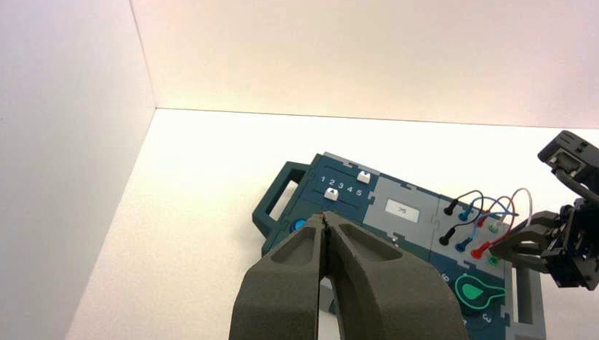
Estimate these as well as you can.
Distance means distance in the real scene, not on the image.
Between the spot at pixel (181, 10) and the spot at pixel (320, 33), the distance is 25.5 centimeters.
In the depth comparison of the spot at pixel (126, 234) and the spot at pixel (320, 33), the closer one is the spot at pixel (126, 234).
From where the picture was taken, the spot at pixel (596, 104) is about 74.1 centimeters away.
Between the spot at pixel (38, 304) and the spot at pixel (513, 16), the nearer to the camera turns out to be the spot at pixel (38, 304).
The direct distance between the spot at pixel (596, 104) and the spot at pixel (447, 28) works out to 46.3 centimeters.
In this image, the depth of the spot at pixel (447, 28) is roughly 60.1 centimeters.
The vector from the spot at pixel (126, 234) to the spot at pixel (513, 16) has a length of 79.1 centimeters.
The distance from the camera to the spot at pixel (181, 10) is 56.6 centimeters.
